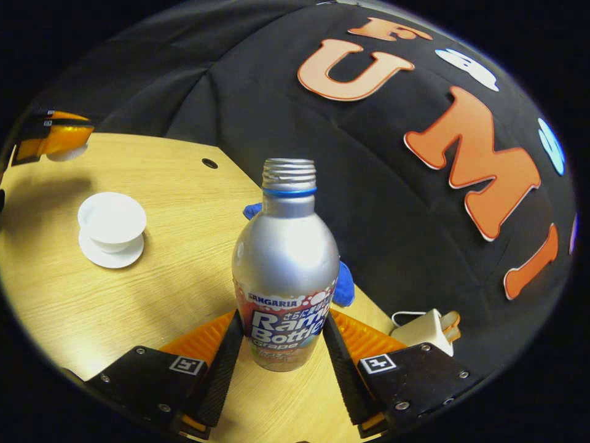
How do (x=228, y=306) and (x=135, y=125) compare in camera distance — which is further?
(x=135, y=125)

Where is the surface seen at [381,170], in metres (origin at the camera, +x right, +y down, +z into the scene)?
(0.221, -0.150, 0.467)

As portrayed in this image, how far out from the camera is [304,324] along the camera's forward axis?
0.099 meters

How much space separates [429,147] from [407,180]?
0.120 meters

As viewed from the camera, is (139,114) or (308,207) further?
(139,114)

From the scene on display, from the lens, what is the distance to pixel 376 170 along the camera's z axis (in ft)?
1.551

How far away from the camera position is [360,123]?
1.426ft

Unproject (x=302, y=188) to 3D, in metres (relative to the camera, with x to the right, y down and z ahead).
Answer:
(0.003, -0.017, 0.090)

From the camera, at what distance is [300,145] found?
1.664 feet

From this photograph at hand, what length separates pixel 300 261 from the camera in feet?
0.291

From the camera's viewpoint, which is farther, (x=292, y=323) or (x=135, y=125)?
(x=135, y=125)

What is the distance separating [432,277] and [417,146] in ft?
1.263

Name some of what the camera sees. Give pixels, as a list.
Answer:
- uncapped water bottle (284, 264)
- white toaster (429, 329)
- teacup (111, 218)

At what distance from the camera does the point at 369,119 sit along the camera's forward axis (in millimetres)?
426

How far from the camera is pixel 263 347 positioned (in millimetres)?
109

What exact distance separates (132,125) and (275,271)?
835 mm

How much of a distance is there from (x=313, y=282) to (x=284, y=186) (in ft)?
0.169

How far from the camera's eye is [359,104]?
40.7 cm
